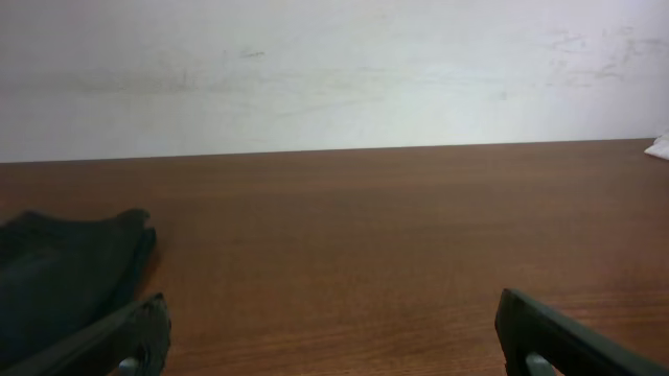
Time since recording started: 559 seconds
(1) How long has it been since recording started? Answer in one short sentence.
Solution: It has been 559 seconds since recording started.
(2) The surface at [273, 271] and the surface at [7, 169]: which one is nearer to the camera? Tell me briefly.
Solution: The surface at [273, 271], I think.
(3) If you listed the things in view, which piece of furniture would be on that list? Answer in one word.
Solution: Table
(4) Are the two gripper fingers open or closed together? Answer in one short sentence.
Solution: The gripper fingers are open, with a wide gap between them.
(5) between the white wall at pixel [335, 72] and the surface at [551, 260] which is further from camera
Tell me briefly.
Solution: Probably the white wall at pixel [335, 72].
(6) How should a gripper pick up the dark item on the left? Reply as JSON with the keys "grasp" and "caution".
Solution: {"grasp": "pinch a raised fold of the fabric and lift slowly", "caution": "avoid scraping the fingertips on the surface beneath"}
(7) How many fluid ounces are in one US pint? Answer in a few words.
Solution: 16 US fluid ounces
